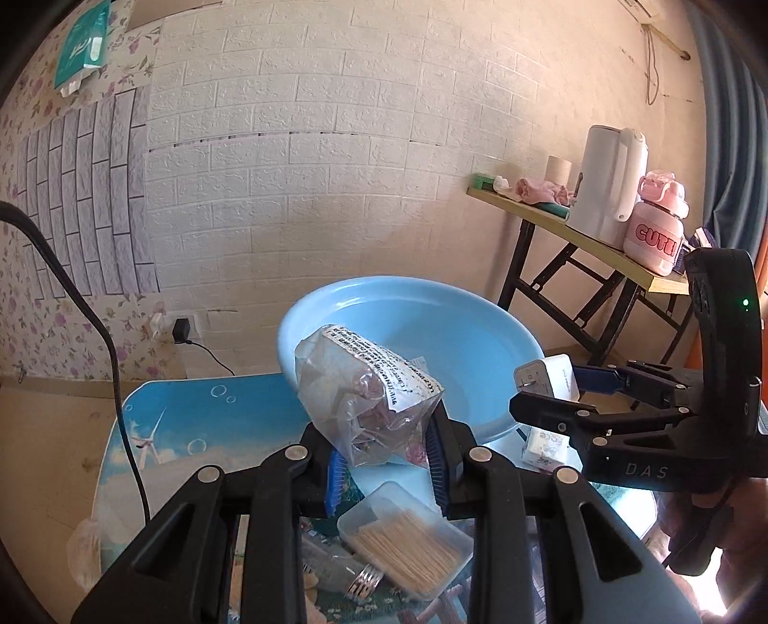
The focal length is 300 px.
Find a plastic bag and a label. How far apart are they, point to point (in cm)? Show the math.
Plastic bag: at (364, 397), depth ≈ 8.8 cm
Label: at (409, 386), depth ≈ 9.5 cm
Offset in the image plane ≈ 1.4 cm
Depth offset = 9.5 − 8.8 = 0.7 cm
Straight-line distance = √(offset in the image plane² + depth offset²) = √(1.4² + 0.7²) = 1.6 cm
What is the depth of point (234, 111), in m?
0.487
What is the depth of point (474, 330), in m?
0.352
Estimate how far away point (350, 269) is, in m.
0.802
